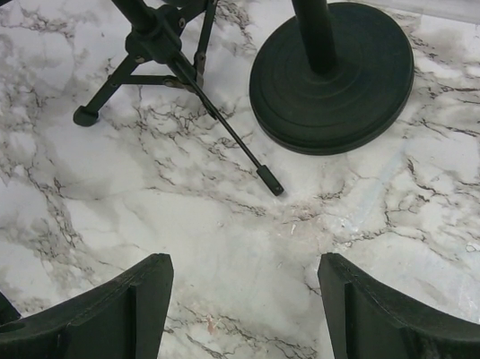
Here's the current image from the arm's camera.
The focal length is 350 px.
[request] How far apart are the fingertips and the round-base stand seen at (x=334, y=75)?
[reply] roughly 5.6 inches
